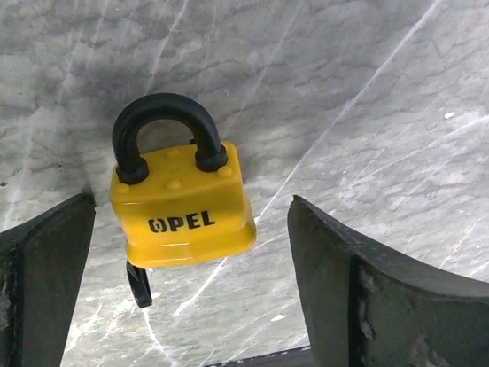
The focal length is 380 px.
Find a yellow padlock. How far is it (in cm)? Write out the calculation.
Location: (182, 205)
Edge pixels: (110, 199), (239, 165)
Span in the image = √((239 − 110)² + (199 − 165)²) = 133 px
Physical span ≈ 4.4 cm
Depth = focal length × physical span ÷ span in the image = 380 × 4.4 ÷ 133 = 12.6 cm
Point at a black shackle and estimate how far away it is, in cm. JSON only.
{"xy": [158, 105], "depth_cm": 11.1}
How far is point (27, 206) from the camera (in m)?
0.147
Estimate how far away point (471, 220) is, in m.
0.230
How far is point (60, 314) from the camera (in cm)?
11.5
